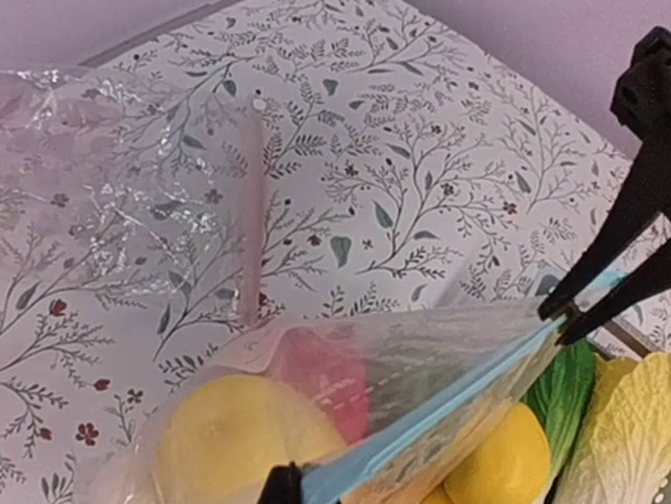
[request] does the camera sit more than 31 cm from point 650,156
[reply] no
[request] What distance separates point 29,218 from the camera?
[reply] around 40.1 cm
[request] How far from point 232,108 is point 140,274?
[reply] around 21.8 cm
